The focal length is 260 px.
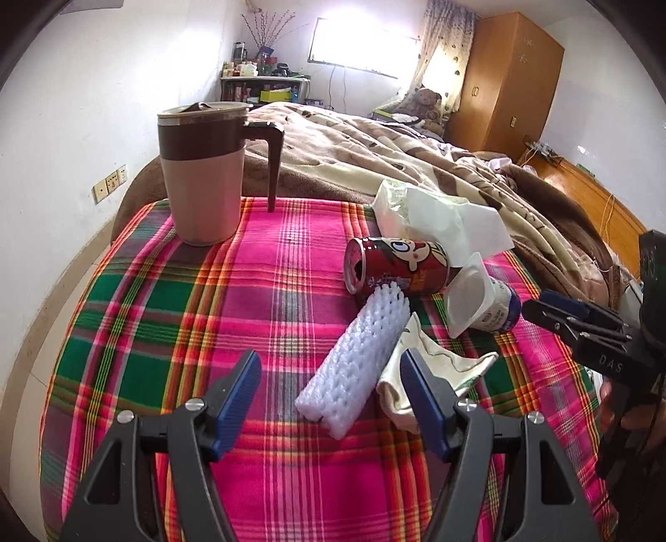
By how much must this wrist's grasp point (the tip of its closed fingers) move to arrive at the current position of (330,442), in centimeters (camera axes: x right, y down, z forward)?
(0.1, 5.7, 0.3)

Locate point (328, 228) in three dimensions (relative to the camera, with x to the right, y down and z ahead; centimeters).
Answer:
(-0.2, -6.5, 28.0)

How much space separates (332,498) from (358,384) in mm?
72

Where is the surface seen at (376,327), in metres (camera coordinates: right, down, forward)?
(0.029, 0.025, 0.159)

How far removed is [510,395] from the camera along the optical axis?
17.1 cm

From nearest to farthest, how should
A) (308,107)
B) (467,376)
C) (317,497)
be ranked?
(317,497), (467,376), (308,107)

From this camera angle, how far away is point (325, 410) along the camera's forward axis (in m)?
0.12

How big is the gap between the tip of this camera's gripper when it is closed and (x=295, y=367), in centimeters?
4.4

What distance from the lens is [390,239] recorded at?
207mm

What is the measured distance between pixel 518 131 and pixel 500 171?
2.990ft

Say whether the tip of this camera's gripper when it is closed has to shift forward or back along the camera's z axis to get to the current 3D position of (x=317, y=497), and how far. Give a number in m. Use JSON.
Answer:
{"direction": "back", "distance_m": 0.023}

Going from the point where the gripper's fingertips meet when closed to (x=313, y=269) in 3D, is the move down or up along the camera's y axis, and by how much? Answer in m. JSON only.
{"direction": "up", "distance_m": 0.051}

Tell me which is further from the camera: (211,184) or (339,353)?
(211,184)

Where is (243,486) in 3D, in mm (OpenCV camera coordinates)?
(-47, 109, 104)

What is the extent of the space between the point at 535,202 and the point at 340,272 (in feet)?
3.98

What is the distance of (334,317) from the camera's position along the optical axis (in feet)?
0.66

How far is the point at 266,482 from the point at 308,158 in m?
0.58

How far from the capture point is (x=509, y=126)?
52.00 inches

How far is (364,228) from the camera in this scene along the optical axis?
0.29m

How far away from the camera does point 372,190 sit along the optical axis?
0.51 metres

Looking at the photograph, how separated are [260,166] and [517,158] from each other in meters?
2.12

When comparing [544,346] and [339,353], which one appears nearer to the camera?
[339,353]

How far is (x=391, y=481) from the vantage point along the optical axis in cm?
11.9

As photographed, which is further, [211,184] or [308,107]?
[308,107]

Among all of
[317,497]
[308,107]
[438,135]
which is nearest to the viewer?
[317,497]

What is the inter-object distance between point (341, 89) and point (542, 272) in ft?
7.77

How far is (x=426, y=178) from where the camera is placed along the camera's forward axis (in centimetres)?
66.3
